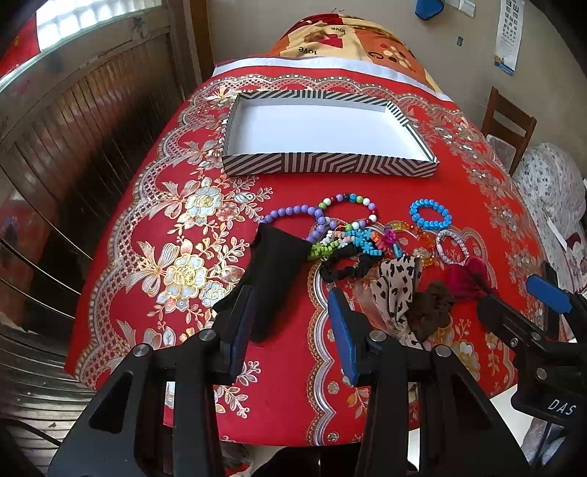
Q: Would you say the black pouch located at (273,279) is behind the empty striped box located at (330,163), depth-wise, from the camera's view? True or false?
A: False.
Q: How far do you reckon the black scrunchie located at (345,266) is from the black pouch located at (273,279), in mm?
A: About 82 millimetres.
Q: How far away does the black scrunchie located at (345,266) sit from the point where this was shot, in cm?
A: About 23.4 centimetres.
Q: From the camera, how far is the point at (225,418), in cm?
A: About 15.0 centimetres.
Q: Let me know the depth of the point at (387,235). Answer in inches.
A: About 9.5 inches.
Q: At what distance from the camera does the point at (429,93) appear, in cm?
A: About 46.0 centimetres.
